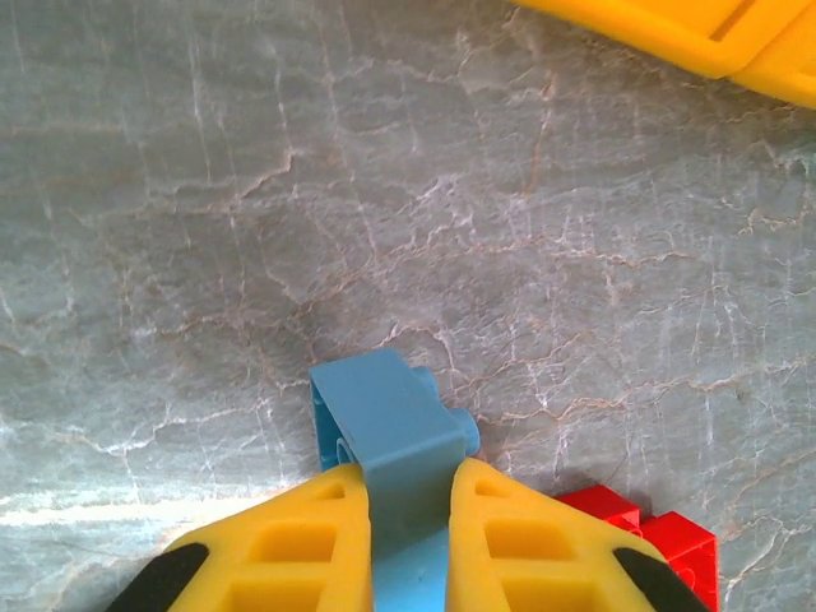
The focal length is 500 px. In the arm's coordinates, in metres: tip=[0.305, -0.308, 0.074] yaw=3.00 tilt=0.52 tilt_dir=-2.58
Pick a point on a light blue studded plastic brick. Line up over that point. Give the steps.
Light blue studded plastic brick: pixel (389, 440)
Going straight down, the gripper lands at: (408, 492)
Offset right in the image ≈ -0.005 m
Offset up in the image ≈ 0.013 m
Image right, in the arm's axes = (cos(yaw), sin(yaw)) = (cos(3.00), sin(3.00)) = (-0.990, 0.141)
Image up, in the arm's axes = (-sin(yaw), cos(yaw)) = (-0.141, -0.990)
Move = offset right × image right + offset up × image up = -0.005 × (-0.990, 0.141) + 0.013 × (-0.141, -0.990) = (0.003, -0.014) m
Goal = tip + move = (0.305, -0.308) + (0.003, -0.014) = (0.308, -0.322) m
Distance to move = √(0.003² + (-0.014)²) = 0.014 m
Lined up already (within 0.02 m)? 0.014 < 0.02, so yes
